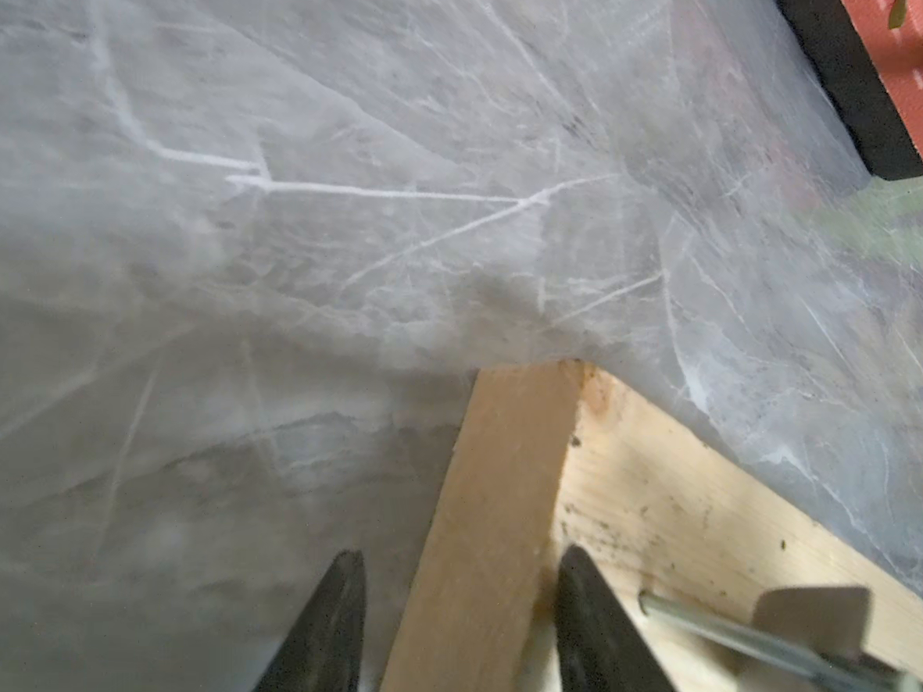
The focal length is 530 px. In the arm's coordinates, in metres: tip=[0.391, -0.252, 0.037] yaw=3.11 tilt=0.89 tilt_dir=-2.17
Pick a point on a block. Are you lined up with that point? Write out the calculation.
Block: at (487, 553)
Spot straight below the gripper: (379, 550)
Offset right in the picture ≈ 0.013 m
Offset up in the picture ≈ 0.002 m
Picture right, in the arm's axes = (cos(yaw), sin(yaw)) = (cos(3.11), sin(3.11)) = (-1.000, 0.032)
Picture up, in the arm's axes = (-sin(yaw), cos(yaw)) = (-0.032, -1.000)
Move = offset right * picture right + offset up * picture up = 0.013 * (-1.000, 0.032) + 0.002 * (-0.032, -1.000) = (-0.013, -0.002) m
New position = tip + move = (0.391, -0.252) + (-0.013, -0.002) = (0.378, -0.254) m
Length of the move = sqrt((-0.013)^2 + (-0.002)^2) = 0.013 m
Lined up (within 0.02 m)? 0.013 < 0.02, so yes
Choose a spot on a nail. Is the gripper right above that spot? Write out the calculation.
Nail: at (723, 639)
Spot straight below the gripper: (379, 550)
Offset right in the picture ≈ 0.051 m
Offset up in the picture ≈ -0.013 m
Picture right, in the arm's axes = (cos(yaw), sin(yaw)) = (cos(3.11), sin(3.11)) = (-1.000, 0.032)
Picture up, in the arm's axes = (-sin(yaw), cos(yaw)) = (-0.032, -1.000)
Move = offset right * picture right + offset up * picture up = 0.051 * (-1.000, 0.032) + (-0.013) * (-0.032, -1.000) = (-0.051, 0.015) m
New position = tip + move = (0.391, -0.252) + (-0.051, 0.015) = (0.340, -0.237) m
Length of the move = sqrt((-0.051)^2 + 0.015^2) = 0.053 m
Lined up (within 0.02 m)? 0.053 >= 0.02, so no
